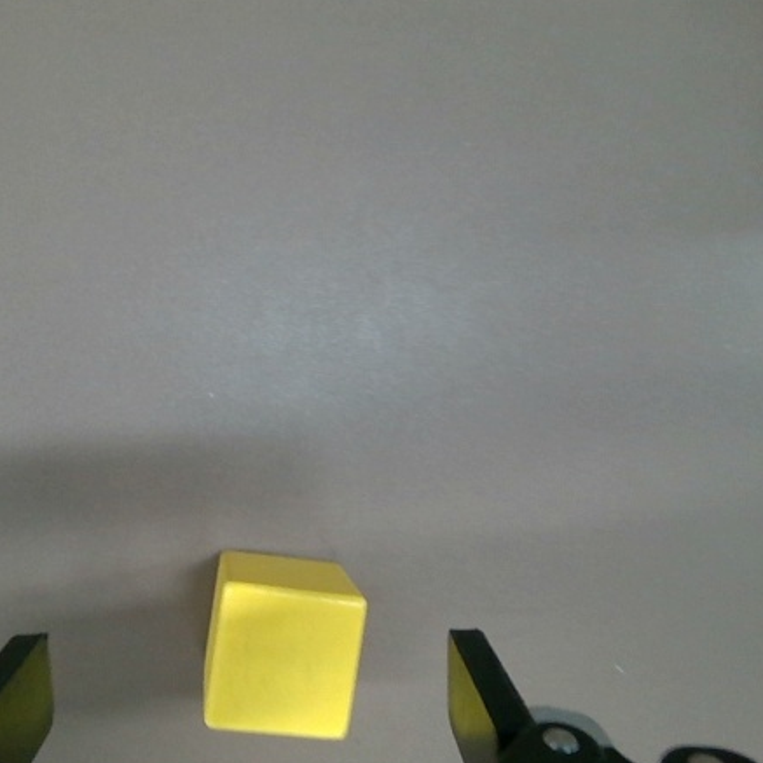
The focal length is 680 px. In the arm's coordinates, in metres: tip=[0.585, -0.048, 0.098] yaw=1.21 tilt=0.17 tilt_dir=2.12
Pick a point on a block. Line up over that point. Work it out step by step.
Block: at (287, 613)
Where the gripper would land: (241, 583)
Error right in the image ~ 0.015 m
Error up in the image ~ -0.009 m
Image right, in the arm's axes = (cos(yaw), sin(yaw)) = (cos(1.21), sin(1.21)) = (0.353, 0.936)
Image up, in the arm's axes = (-sin(yaw), cos(yaw)) = (-0.936, 0.353)
Move = error right * image right + error up * image up = 0.015 * (0.353, 0.936) + (-0.009) * (-0.936, 0.353) = (0.014, 0.011) m
Goal = tip + move = (0.585, -0.048) + (0.014, 0.011) = (0.599, -0.037) m
Length of the move = sqrt(0.014**2 + 0.011**2) = 0.018 m
Lined up before moving (within 0.02 m)? 0.018 < 0.02, so yes
